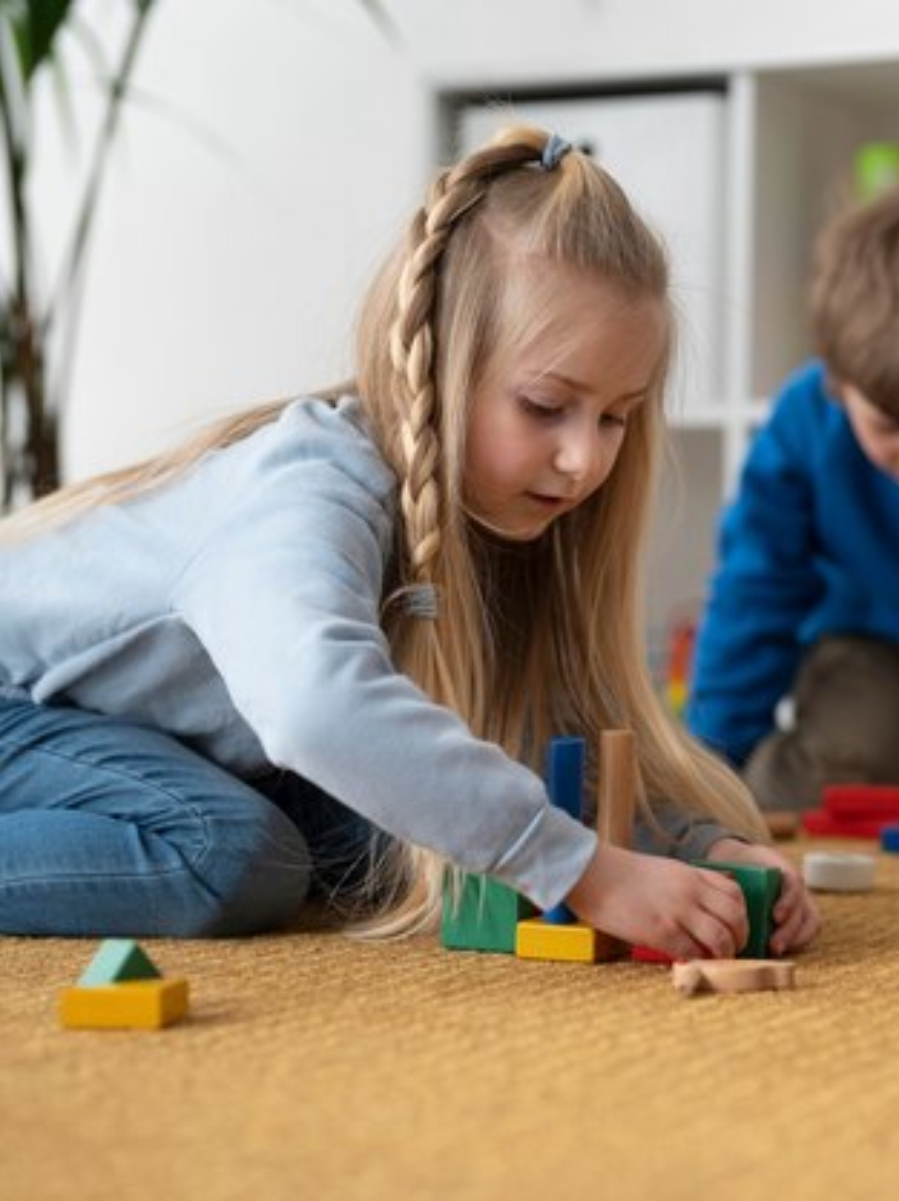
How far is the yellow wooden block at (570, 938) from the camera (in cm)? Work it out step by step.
Opposite edges: (515, 939), (626, 947)
True span ≈ 5.7 cm
Span in pixels = √((626 − 515)² + (947 − 939)²) = 111 px
Focal length ≈ 2210 px
Distance from the camera = focal length × true span ÷ span in pixels = 2210 × 5.7 ÷ 111 = 113.5 cm
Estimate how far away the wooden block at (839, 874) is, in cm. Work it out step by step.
Opposite edges: (802, 870), (876, 873)
True span ≈ 4.9 cm
Span in pixels = √((876 − 802)² + (873 − 870)²) = 74 px
Distance from the camera = focal length × true span ÷ span in pixels = 2210 × 4.9 ÷ 74 = 146.3 cm
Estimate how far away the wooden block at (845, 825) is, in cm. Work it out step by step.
Opposite edges: (801, 817), (898, 821)
True span ≈ 8.1 cm
Span in pixels = √((898 − 801)² + (821 − 817)²) = 97 px
Distance from the camera = focal length × true span ÷ span in pixels = 2210 × 8.1 ÷ 97 = 184.5 cm
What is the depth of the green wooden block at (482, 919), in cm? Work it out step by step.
Opposite edges: (442, 913), (537, 913)
True span ≈ 5.0 cm
Span in pixels = 537 − 442 = 95 px
Distance from the camera = focal length × true span ÷ span in pixels = 2210 × 5.0 ÷ 95 = 116.3 cm
